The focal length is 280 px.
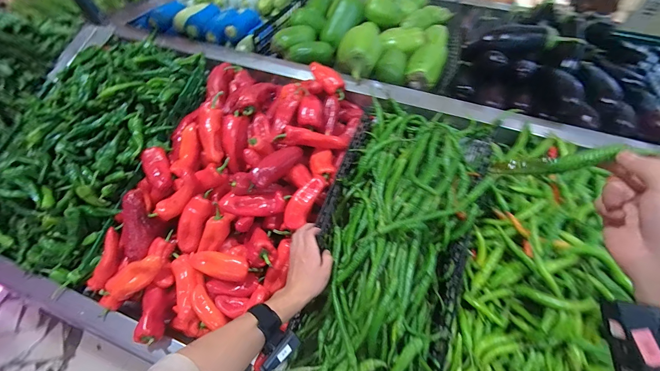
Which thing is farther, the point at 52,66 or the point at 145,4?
the point at 145,4

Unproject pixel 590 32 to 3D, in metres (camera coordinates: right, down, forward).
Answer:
(0.816, -0.479, 0.879)

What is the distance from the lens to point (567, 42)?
78.4 cm

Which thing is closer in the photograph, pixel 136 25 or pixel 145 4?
pixel 136 25

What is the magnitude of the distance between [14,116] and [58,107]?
0.257m

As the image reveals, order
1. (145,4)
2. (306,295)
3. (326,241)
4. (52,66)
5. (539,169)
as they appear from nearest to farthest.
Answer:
(539,169), (306,295), (326,241), (52,66), (145,4)

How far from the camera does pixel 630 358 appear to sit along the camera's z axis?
0.226 metres

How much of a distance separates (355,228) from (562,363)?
0.431 metres

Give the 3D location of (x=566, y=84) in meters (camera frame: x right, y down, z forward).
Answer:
(0.616, -0.263, 0.730)

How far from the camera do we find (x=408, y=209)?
57.6cm

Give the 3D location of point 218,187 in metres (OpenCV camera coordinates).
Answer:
(-0.268, 0.004, 0.678)

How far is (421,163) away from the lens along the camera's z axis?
672 mm

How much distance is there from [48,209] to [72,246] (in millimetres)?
100

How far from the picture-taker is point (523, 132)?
689 millimetres

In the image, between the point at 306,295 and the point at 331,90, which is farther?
the point at 331,90

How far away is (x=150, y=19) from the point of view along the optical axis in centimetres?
87.0

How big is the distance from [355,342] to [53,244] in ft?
2.427

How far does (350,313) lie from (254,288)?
8.45 inches

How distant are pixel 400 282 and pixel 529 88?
687 mm

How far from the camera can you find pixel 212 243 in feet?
2.072

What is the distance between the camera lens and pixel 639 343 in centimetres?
22.2

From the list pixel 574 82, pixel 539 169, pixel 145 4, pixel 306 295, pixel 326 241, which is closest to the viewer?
pixel 539 169

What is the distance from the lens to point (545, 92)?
30.43 inches
